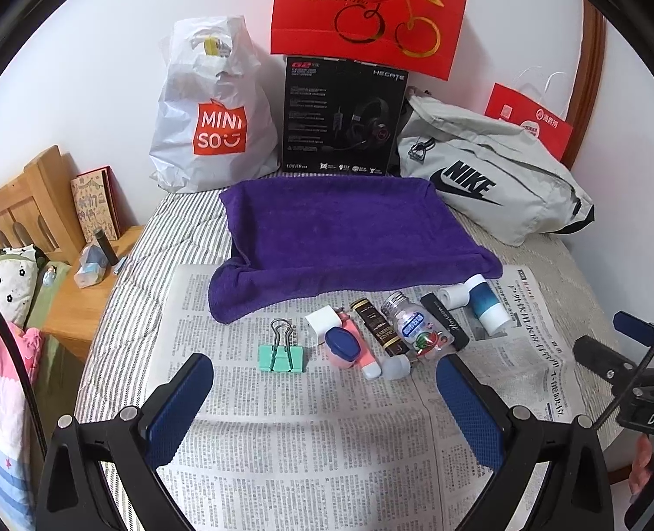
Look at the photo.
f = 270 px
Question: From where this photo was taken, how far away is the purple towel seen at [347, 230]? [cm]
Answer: 38.5 centimetres

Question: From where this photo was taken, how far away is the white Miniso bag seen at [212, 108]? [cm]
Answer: 32.4 centimetres

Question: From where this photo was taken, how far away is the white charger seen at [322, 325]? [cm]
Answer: 25.2 centimetres

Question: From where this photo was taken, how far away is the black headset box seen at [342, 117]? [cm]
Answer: 42.5 centimetres

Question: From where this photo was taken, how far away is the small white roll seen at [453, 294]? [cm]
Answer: 29.1 centimetres

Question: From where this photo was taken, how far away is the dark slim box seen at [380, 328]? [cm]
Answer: 27.2 centimetres

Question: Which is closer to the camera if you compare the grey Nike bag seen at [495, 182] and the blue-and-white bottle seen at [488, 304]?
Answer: the blue-and-white bottle

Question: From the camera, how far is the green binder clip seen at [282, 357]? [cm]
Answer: 23.6 centimetres

